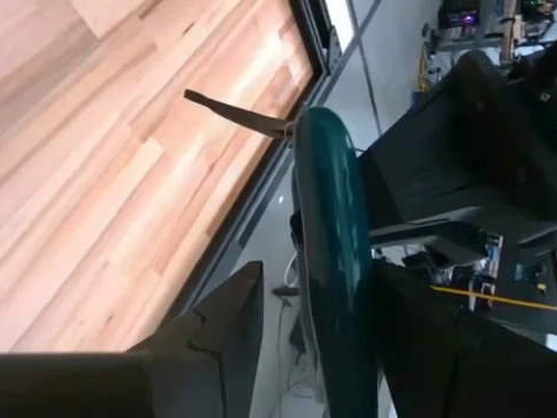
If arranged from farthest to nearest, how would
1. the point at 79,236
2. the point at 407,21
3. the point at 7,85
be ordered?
the point at 407,21 → the point at 79,236 → the point at 7,85

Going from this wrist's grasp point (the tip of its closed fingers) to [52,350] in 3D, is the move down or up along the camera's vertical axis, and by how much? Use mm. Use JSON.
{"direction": "down", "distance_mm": 106}

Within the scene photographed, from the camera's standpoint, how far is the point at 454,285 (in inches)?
96.50

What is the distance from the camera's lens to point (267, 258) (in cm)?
213.5

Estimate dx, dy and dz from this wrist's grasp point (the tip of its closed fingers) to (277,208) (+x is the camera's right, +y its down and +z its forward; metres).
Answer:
(-0.014, -0.022, 2.066)

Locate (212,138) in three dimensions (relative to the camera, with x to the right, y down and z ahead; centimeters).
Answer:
(-8.1, -8.7, 46.6)

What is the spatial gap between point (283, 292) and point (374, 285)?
7.216 ft

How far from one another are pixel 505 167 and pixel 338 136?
53mm

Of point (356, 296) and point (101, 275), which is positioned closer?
point (356, 296)

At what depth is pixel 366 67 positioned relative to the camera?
3.017 m

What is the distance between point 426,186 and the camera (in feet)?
0.396

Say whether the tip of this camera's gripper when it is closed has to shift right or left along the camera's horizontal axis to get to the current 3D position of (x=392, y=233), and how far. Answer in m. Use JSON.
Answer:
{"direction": "right", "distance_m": 0.031}

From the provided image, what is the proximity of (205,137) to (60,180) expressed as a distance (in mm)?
179

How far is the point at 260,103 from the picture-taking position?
0.538 meters

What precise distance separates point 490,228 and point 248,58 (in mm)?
448

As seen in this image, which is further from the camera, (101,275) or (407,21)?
(407,21)

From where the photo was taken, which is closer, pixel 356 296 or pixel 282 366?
pixel 356 296

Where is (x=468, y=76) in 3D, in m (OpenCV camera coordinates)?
(0.060, -0.042, 0.117)

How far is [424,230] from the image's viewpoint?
0.142 metres

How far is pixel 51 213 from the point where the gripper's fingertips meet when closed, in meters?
0.291

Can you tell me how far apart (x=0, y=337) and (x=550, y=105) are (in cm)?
37.7

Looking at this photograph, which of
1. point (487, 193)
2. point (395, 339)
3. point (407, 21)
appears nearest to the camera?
point (395, 339)

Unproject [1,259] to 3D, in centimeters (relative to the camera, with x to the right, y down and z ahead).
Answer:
(-21.5, 3.9, 29.0)

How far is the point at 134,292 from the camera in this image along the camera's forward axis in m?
0.397

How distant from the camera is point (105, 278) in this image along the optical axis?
366mm

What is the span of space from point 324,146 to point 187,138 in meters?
0.353

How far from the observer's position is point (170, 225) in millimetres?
427
